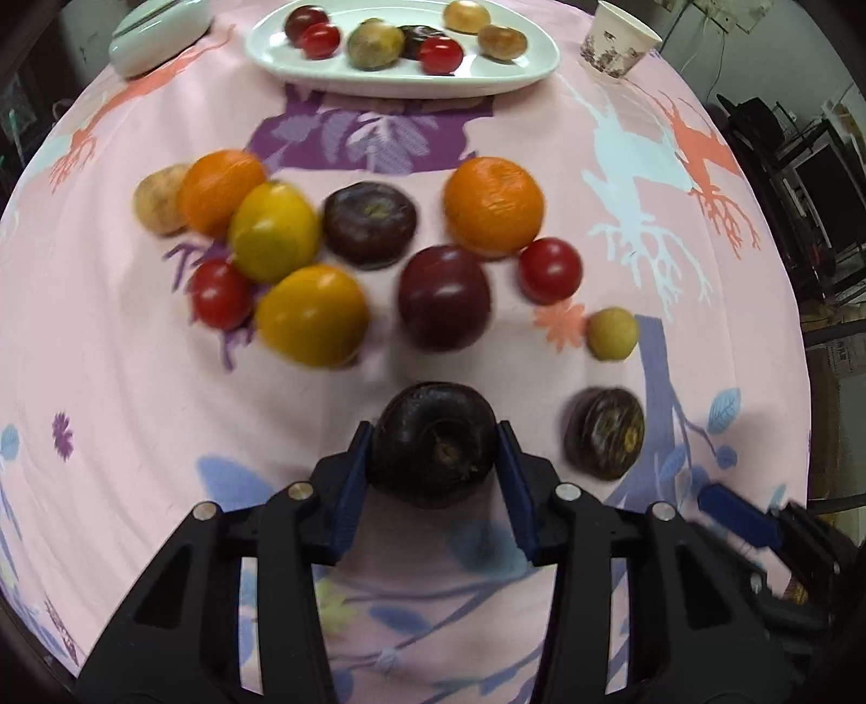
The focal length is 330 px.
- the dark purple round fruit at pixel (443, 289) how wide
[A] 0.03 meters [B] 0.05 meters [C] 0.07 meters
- [A]
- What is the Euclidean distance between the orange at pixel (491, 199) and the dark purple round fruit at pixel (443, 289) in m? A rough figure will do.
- 0.05 meters
